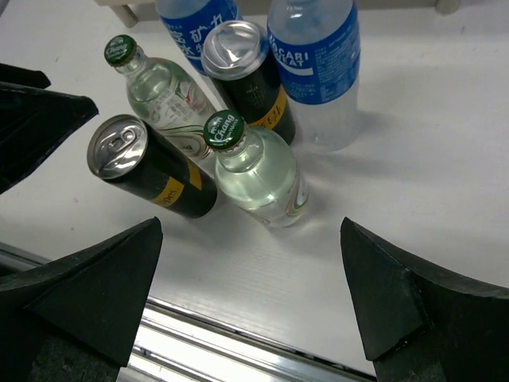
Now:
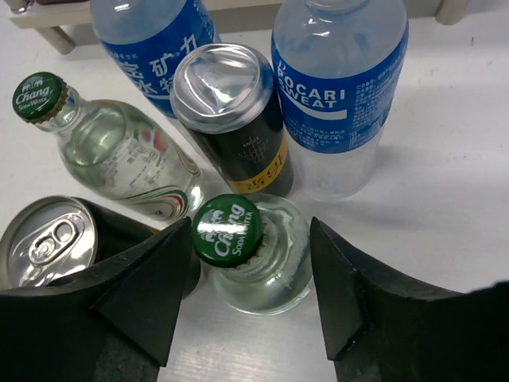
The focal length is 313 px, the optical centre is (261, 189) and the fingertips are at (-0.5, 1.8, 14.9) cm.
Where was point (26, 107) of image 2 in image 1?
[112, 56]
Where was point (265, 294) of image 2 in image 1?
[246, 182]
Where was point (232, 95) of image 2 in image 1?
[240, 55]
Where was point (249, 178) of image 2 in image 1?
[254, 121]
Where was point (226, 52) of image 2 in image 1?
[240, 27]
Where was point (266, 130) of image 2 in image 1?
[262, 83]
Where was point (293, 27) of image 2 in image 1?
[277, 11]
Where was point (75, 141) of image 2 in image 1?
[137, 84]
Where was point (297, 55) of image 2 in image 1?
[279, 29]
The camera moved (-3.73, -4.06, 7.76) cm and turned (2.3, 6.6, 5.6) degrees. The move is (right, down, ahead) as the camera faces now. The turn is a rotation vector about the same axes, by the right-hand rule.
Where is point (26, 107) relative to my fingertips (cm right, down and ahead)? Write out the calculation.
Same point in image 1: (112, 56)
Lens distortion: small
Corrected for the turn = (112, 56) rotated by (-2.3, -6.6, -5.6) degrees = (55, 80)
Parallax in x = 55 − 26 = 29 px
Pixels from centre = 55 − 261 = -206 px
Depth = (focal length × move right − pixels from centre × move ahead) / parallax = (313 × (-3.73) − (-206) × 7.76) / 29 = (-1167.49 − (-1598.56)) / 29 = 431.07 / 29 = 14.9 cm
Right of the camera ≈ -11.3 cm
Down from the camera ≈ -4.0 cm
Offset = (right, down, depth) − fingertips = (-11.3, -4.0, 14.9) − (-0.5, 1.8, 14.9) = (-10.8, -5.8, 0.0) cm
Is that point where the fingertips would close? no
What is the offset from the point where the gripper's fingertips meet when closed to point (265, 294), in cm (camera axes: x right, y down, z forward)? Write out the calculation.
Same point in image 1: (246, 182)
Lens distortion: small
Corrected for the turn = (246, 182) rotated by (-2.3, -6.6, -5.6) degrees = (210, 198)
Parallax in y = 198 − 294 = -96 px
Pixels from centre = 198 − 189 = 9 px
Depth = (focal length × move down − pixels from centre × move ahead) / parallax = (313 × (-4.06) − 9 × 7.76) / (-96) = (-1270.78 − 69.84) / (-96) = -1340.62 / (-96) = 14.0 cm
Right of the camera = (x − centre x) × depth / focal length = (265 − 261) × 14.0 / 313 = 0.2 cm
Down from the camera = (y − centre y) × depth / focal length = (294 − 189) × 14.0 / 313 = 4.7 cm
Offset = (right, down, depth) − fingertips = (0.2, 4.7, 14.0) − (-0.5, 1.8, 14.9) = (0.7, 2.9, -0.9) cm
Is that point where the fingertips would close? maybe
